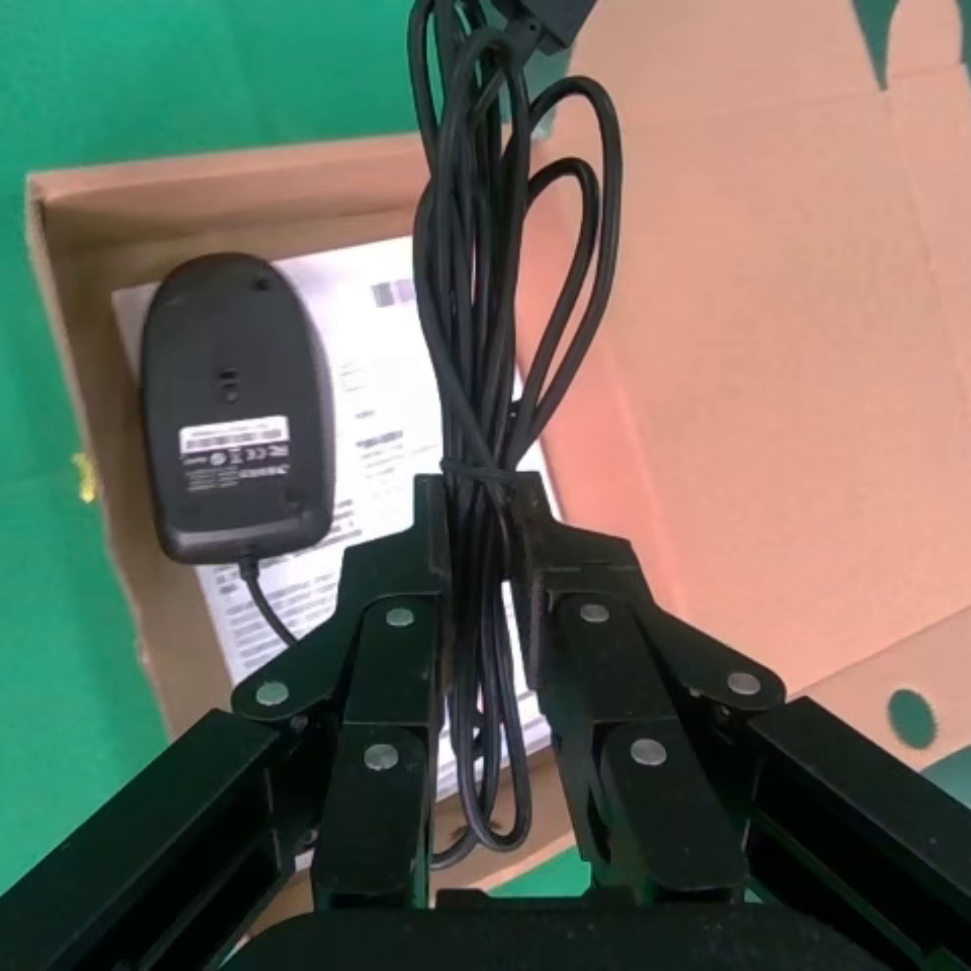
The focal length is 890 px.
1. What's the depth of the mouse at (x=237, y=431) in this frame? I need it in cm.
27.1 centimetres
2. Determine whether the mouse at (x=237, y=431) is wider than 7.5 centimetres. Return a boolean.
false
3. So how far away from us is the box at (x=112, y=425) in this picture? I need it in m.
0.291 metres
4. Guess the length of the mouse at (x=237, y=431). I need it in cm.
9.4 centimetres
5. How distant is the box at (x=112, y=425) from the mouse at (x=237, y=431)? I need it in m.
0.050 metres
